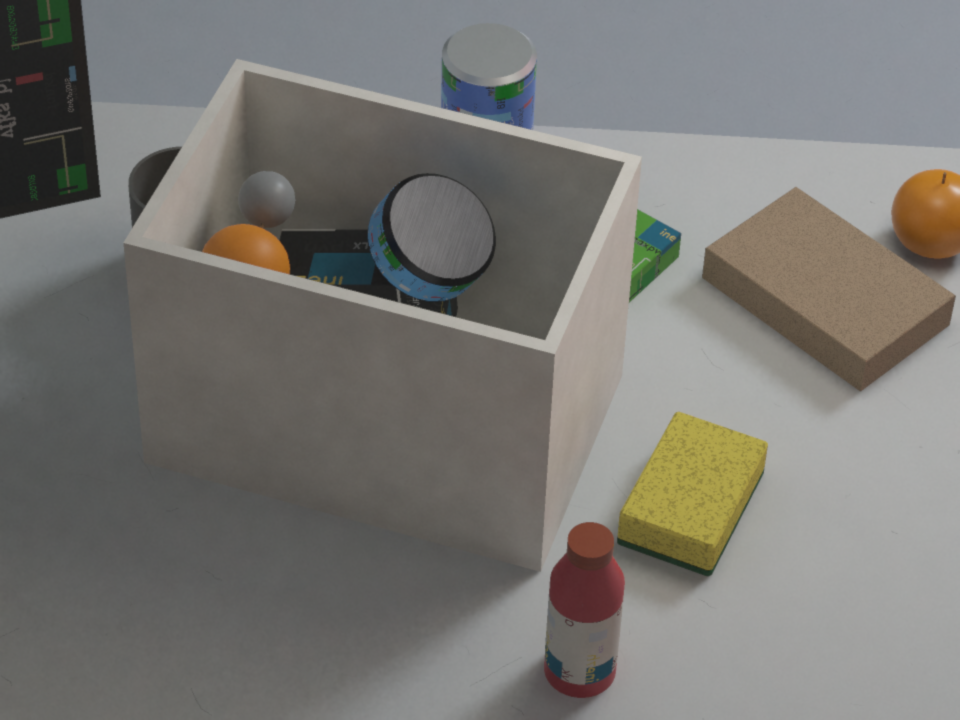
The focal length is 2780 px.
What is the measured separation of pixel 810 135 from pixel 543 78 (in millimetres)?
332

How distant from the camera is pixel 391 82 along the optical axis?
337.5cm

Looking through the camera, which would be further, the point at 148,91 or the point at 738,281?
the point at 148,91

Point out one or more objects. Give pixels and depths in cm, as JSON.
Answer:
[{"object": "ball", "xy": [266, 199], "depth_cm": 192.5}, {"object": "can", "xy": [431, 237], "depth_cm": 189.6}]

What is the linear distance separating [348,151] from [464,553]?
11.78 inches

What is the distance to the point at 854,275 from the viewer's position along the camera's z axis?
2.104 metres

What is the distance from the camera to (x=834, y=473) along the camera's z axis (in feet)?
6.597

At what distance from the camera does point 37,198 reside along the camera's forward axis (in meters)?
1.981

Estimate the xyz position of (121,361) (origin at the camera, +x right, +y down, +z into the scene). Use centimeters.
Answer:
(-26.7, 0.1, 207.0)

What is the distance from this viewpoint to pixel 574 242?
1978mm

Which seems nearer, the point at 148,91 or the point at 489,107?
the point at 489,107

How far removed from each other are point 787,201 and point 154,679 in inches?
25.17

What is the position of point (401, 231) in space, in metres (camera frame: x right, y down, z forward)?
(-0.053, -0.087, 1.887)

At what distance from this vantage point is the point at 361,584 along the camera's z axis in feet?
6.328

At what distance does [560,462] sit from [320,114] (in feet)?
0.998

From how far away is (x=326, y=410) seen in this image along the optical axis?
6.214 feet

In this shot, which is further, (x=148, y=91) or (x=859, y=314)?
(x=148, y=91)

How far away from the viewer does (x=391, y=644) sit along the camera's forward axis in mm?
1893
